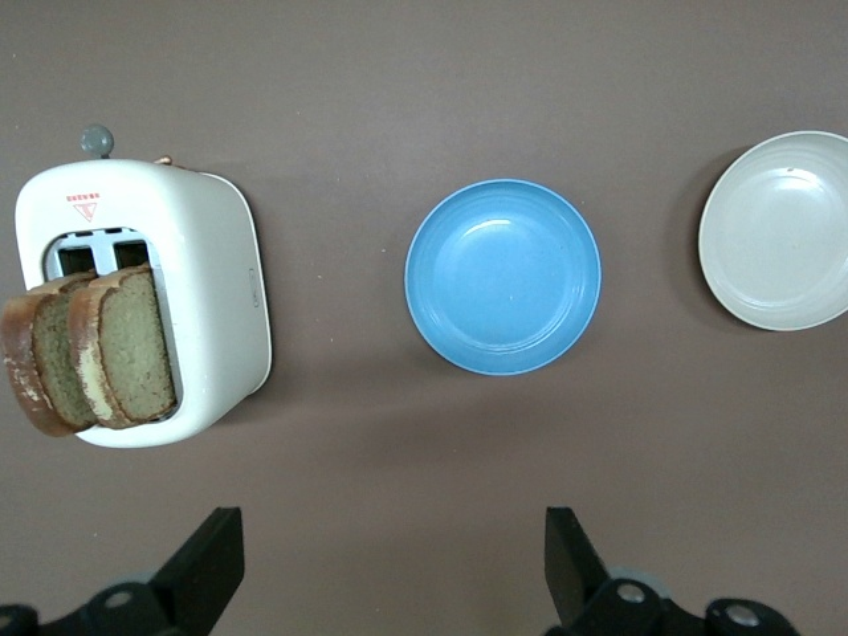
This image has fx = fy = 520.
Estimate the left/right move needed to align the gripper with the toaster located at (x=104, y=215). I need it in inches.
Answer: Just about 8.9 in to the left.
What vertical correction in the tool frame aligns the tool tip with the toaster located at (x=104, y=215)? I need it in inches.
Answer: The gripper should go 4.8 in up.
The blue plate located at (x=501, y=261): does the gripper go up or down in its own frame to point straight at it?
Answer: Go up.
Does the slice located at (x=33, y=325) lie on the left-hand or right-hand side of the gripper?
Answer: left
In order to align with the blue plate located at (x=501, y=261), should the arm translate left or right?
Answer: I'd say right.
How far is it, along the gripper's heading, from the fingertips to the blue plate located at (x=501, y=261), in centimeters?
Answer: 37.8 cm or so.
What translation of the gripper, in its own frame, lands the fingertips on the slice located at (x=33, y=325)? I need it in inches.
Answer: Go 9.3 in to the left, 1.9 in up and 6.2 in forward.
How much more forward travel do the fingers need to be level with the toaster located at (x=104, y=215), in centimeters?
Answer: 21.8 cm.
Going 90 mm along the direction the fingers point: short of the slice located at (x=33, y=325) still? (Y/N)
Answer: Y
